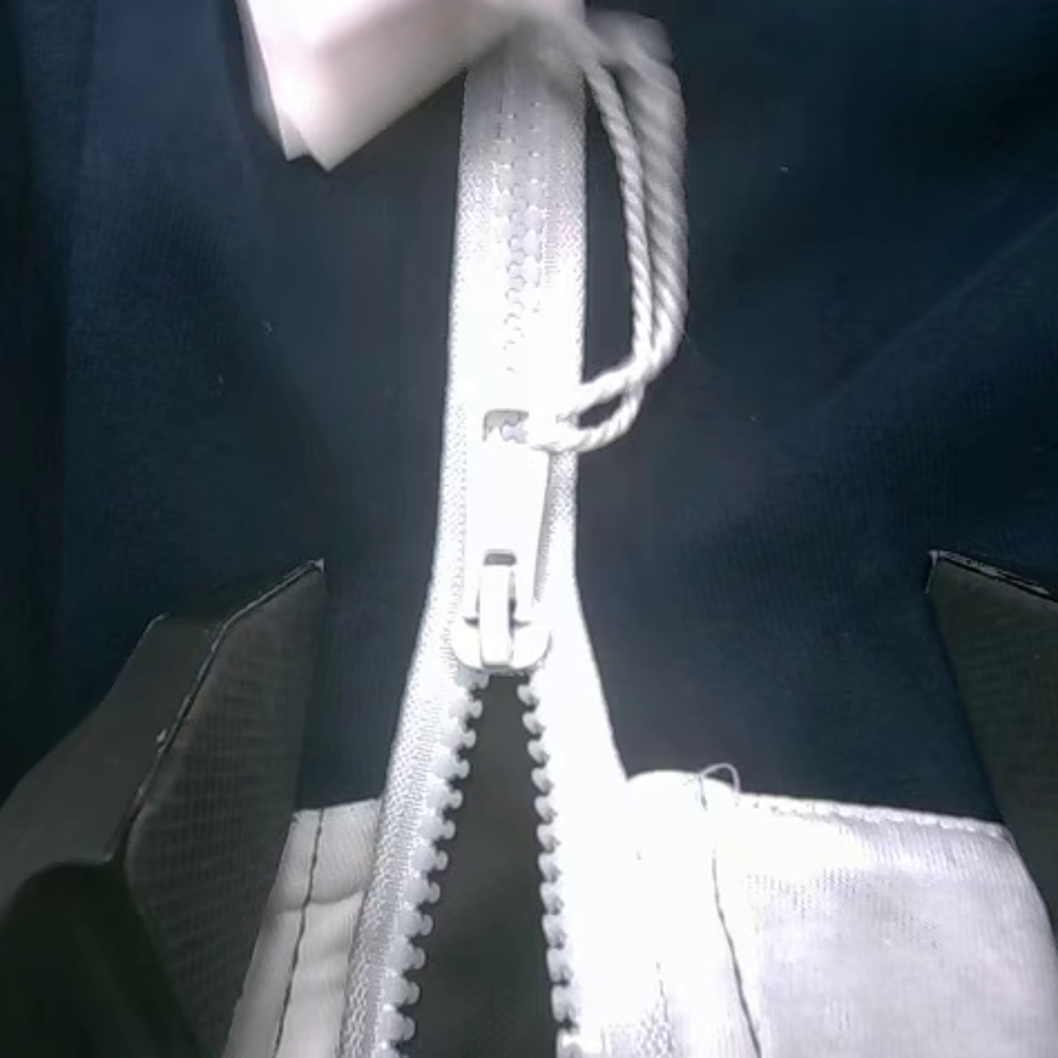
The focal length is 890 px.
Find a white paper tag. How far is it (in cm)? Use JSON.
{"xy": [358, 88], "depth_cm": 9.8}
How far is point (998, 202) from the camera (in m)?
0.10
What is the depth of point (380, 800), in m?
0.09
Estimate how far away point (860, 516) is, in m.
0.10
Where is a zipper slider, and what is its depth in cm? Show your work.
Position in the image: (496, 635)
Edges: (499, 409), (499, 670)
Span in pixels = 670 - 409 = 261 px
True span ≈ 3.0 cm
Depth = focal length × true span / span in pixels = 890 × 3.0 / 261 = 10.2 cm
